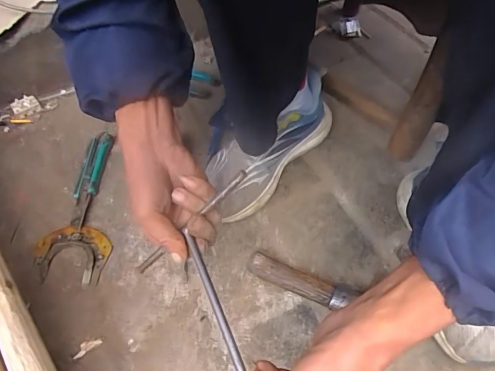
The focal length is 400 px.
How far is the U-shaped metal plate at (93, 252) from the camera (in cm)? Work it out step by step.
Edges: (34, 255), (110, 255)
True span across the view ≈ 10.8 cm
Span in pixels = 110 - 34 = 76 px
Distance from the camera = focal length * true span / span in pixels = 400 * 10.8 / 76 = 56.8 cm
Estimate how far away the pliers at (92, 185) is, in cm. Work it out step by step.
Edges: (105, 132), (74, 226)
True span across the view ≈ 15.9 cm
Span in pixels = sqrt((105 - 74)^2 + (226 - 132)^2) = 99 px
Distance from the camera = focal length * true span / span in pixels = 400 * 15.9 / 99 = 64.2 cm
